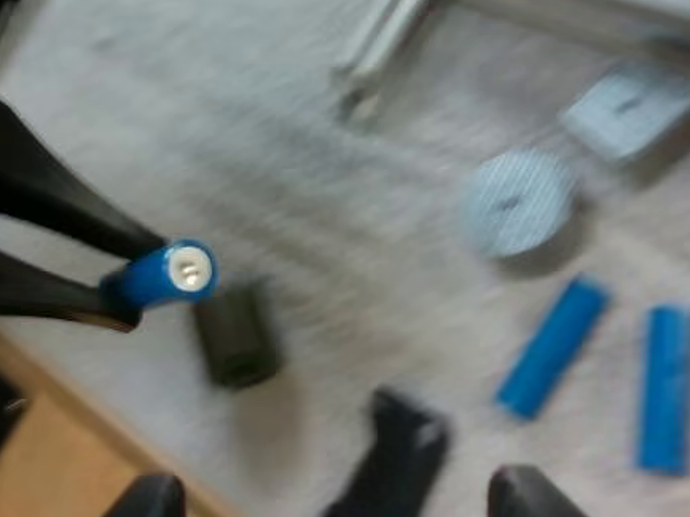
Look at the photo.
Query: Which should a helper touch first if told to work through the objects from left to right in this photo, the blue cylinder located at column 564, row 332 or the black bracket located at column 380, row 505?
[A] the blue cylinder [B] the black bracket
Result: [B]
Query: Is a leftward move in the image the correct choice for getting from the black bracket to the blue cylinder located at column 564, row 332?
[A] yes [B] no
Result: [B]
